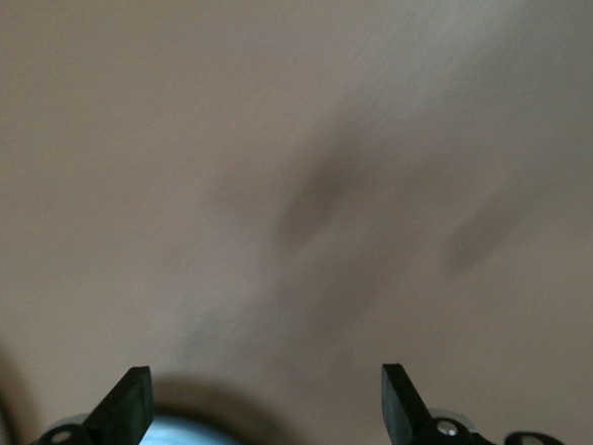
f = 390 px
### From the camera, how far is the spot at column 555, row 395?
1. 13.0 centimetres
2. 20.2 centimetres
2

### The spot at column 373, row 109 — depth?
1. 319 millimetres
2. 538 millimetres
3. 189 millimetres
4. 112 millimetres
3

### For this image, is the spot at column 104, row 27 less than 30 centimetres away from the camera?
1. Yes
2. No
1

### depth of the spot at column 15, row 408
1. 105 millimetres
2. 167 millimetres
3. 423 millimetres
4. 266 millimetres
4

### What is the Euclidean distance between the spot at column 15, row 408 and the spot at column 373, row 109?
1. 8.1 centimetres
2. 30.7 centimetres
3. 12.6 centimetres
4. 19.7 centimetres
2

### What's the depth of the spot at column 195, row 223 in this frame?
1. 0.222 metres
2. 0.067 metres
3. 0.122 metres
1

